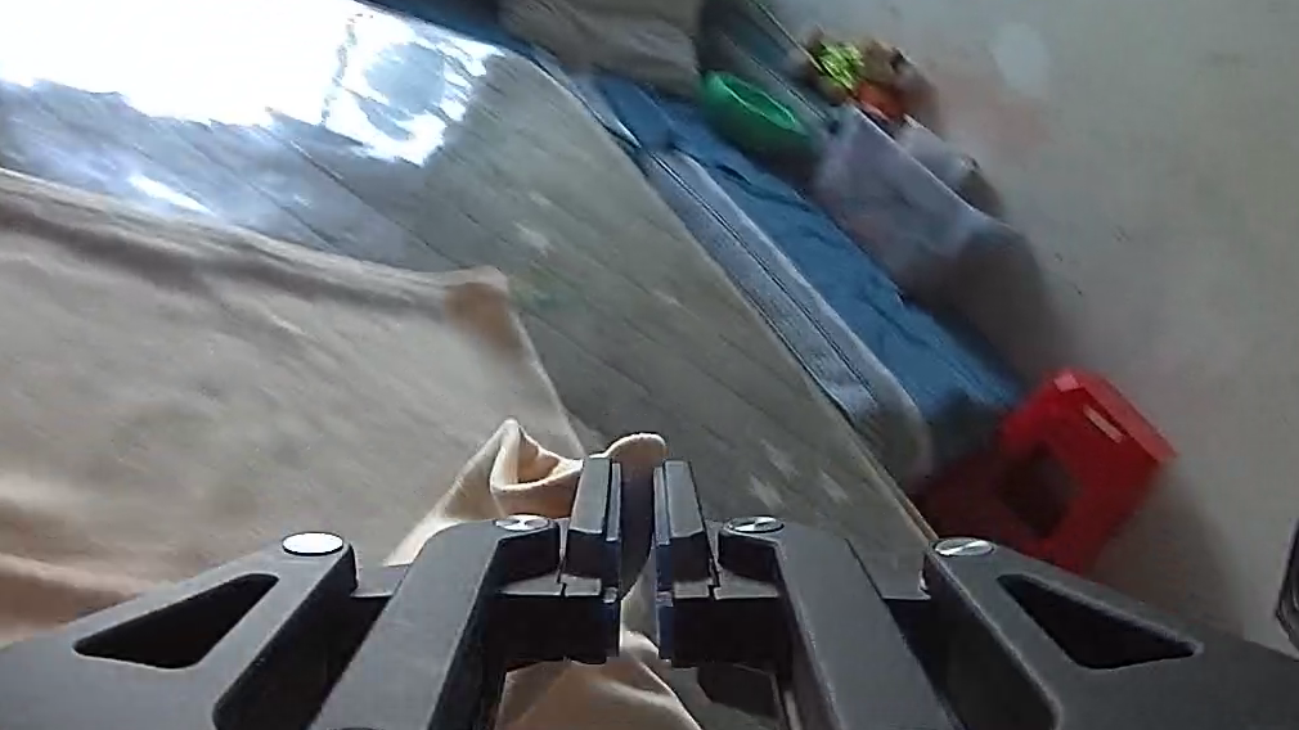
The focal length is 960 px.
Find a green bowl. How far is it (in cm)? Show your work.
Location: (741, 115)
Edges: (701, 85), (803, 153)
Apparent size = √((803 − 701)² + (153 − 85)²) = 123 px
Physical size ≈ 29.3 cm
Distance from the camera = focal length × physical size / apparent size = 960 × 29.3 / 123 = 228.7 cm
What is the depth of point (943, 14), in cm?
233.9
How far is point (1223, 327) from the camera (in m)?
1.743
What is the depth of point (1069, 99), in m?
2.065
